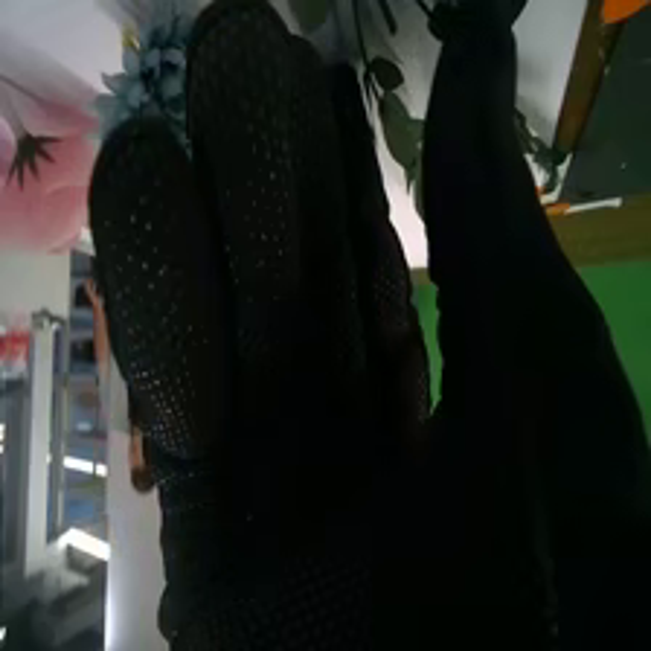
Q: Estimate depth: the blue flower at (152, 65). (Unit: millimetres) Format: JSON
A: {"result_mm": 83}
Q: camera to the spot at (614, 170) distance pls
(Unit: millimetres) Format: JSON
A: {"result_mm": 157}
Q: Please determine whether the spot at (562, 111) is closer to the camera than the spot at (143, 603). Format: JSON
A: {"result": true}
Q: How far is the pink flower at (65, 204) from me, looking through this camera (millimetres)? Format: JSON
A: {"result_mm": 120}
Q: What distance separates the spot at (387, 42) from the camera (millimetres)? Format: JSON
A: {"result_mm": 95}
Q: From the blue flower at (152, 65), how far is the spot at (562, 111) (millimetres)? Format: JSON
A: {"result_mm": 139}
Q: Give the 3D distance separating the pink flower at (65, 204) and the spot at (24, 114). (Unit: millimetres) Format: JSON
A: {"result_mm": 27}
